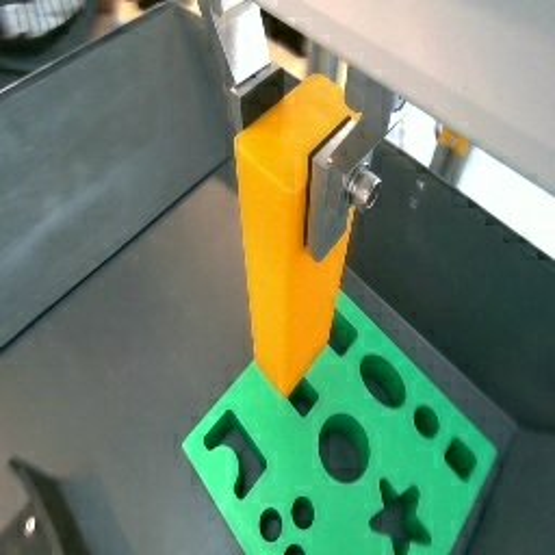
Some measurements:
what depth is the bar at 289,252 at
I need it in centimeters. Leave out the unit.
14
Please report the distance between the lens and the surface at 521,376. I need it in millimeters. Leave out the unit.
375
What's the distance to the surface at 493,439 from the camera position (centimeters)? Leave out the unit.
39
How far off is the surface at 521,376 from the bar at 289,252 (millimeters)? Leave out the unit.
372
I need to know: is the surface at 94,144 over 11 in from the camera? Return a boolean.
True
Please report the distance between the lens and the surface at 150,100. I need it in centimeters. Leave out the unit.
58
